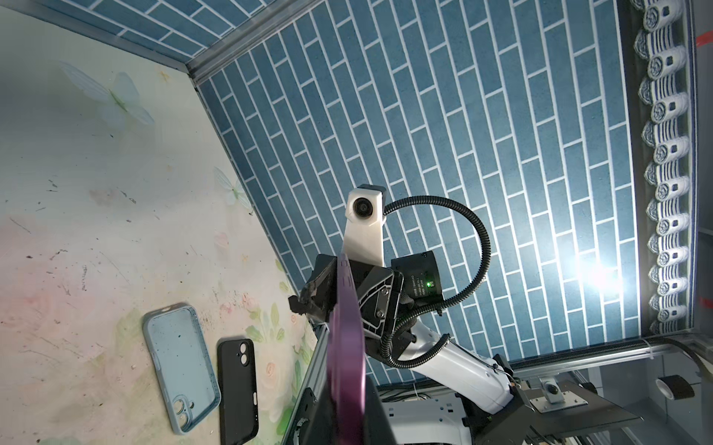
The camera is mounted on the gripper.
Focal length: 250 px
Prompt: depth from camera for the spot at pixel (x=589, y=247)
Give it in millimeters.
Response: Looks like 604 mm.

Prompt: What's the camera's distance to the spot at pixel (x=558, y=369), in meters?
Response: Somewhere near 0.706 m.

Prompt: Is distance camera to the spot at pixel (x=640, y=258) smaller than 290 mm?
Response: No.

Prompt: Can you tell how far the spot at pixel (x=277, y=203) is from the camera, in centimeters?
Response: I'd say 69.8 cm.

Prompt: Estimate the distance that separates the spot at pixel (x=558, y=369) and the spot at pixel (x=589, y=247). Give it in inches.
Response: About 13.4 in apart.

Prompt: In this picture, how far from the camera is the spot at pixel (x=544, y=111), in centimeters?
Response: I'd say 52.9 cm.

